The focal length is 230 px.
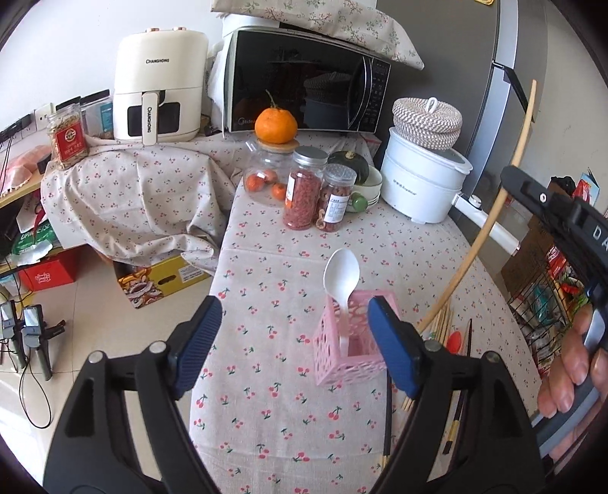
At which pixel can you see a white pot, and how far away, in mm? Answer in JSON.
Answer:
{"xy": [422, 186], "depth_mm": 453}

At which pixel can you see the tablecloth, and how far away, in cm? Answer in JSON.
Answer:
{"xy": [266, 380], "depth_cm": 23.1}

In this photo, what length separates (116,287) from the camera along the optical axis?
593mm

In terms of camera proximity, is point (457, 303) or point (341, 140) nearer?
point (457, 303)

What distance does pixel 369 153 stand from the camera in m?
0.734

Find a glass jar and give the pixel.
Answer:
(266,175)

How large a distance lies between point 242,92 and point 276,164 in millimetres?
183

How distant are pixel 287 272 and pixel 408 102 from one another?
0.464 m

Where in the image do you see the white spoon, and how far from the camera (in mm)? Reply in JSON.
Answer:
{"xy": [341, 279], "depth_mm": 212}

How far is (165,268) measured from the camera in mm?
559

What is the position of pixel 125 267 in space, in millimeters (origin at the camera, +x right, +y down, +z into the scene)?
(-458, 77, 513)

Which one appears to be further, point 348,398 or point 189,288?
point 189,288

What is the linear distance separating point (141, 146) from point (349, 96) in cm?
53.7

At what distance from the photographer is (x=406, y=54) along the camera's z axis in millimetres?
442

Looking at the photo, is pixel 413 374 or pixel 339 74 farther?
pixel 339 74

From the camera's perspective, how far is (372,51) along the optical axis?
43.8 cm

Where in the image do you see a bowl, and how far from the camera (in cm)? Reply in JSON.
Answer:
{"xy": [371, 186], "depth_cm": 45.1}

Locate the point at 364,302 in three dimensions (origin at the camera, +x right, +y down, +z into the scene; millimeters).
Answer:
(74, 67, 231)

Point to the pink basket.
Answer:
(348, 344)

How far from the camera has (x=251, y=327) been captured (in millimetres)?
281

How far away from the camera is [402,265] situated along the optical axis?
0.404 meters

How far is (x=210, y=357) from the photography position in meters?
0.239

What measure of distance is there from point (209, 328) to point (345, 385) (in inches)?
8.56
